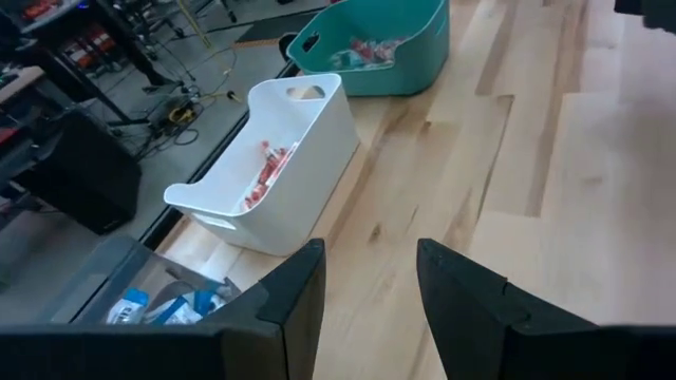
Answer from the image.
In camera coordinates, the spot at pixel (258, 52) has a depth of 3.27 metres.
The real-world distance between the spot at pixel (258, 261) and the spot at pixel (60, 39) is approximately 3.09 metres.
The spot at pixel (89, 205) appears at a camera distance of 2.05 metres.
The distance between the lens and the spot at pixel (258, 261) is 0.35 metres.
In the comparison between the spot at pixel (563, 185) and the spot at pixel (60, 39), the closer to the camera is the spot at pixel (563, 185).
